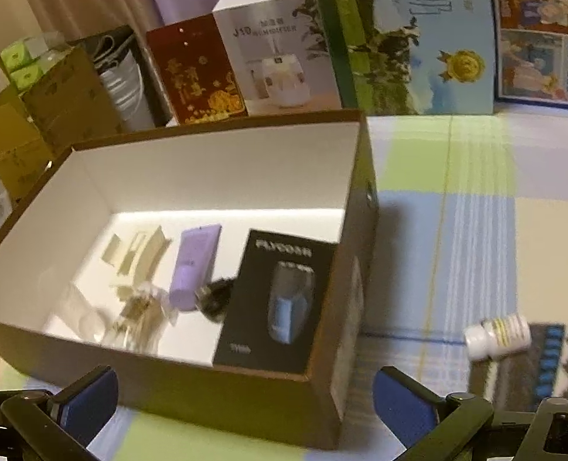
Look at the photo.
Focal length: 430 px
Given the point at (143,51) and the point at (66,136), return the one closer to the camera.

point at (66,136)

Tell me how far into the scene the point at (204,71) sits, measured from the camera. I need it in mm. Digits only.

574

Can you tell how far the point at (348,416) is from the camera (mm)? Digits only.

290

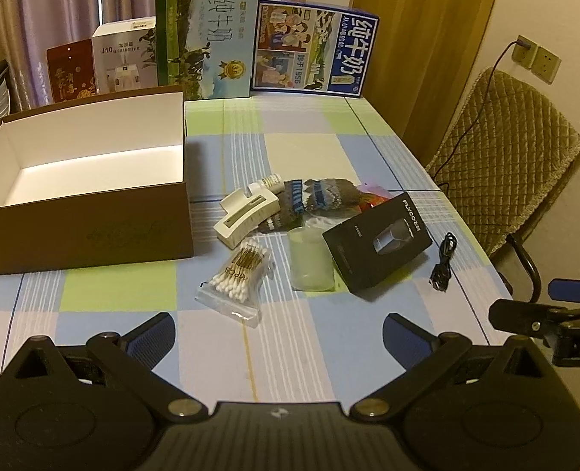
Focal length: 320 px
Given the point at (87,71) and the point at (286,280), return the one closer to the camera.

point at (286,280)

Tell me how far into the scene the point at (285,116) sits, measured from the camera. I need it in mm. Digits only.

621

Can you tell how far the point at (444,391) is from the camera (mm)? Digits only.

61

